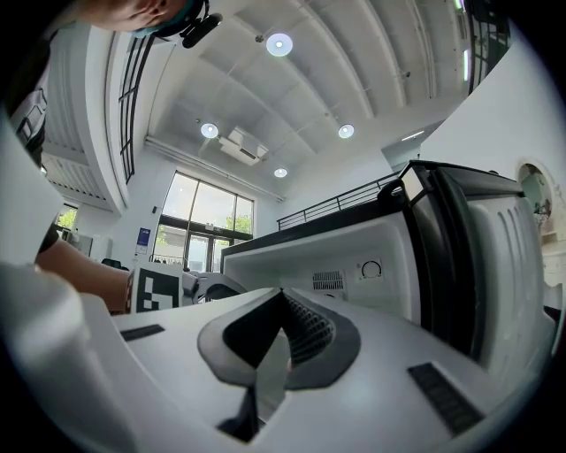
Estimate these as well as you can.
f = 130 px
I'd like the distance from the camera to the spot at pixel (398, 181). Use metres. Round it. 0.1 metres
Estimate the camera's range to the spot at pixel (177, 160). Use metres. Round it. 3.3 metres
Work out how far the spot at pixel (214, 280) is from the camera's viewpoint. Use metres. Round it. 0.2 metres
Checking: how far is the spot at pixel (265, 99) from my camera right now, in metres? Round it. 3.0 metres
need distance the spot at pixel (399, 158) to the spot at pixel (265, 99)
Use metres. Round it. 4.4 metres
